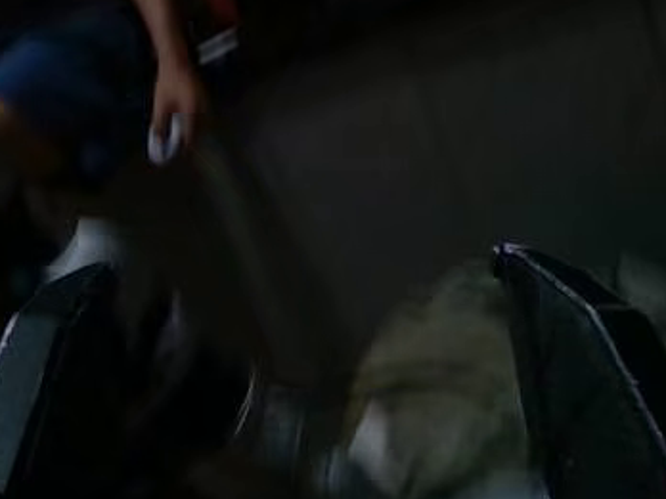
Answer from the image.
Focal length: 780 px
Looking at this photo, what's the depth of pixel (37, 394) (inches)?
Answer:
3.1
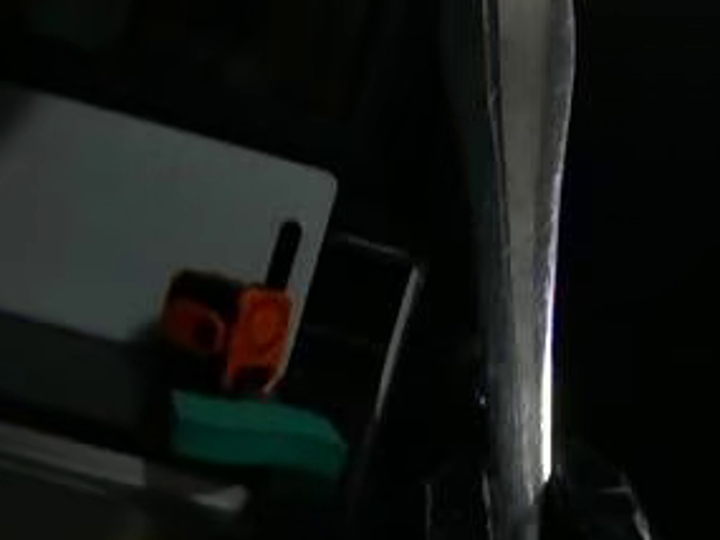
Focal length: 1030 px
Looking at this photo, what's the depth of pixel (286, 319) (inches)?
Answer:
28.2
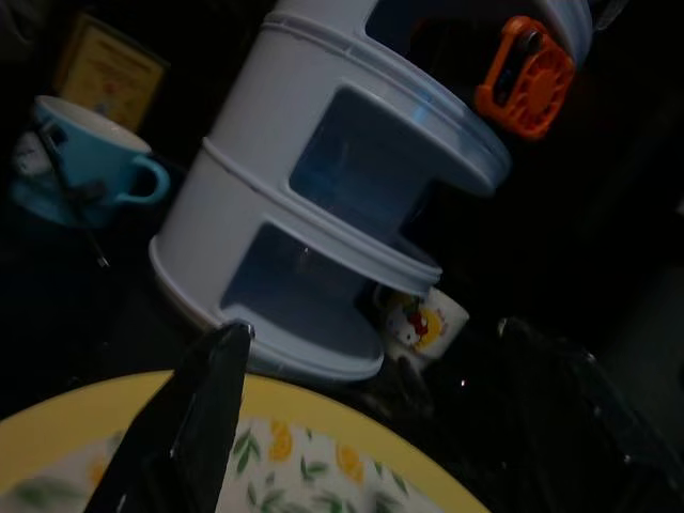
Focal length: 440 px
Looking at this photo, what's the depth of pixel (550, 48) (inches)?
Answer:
10.6
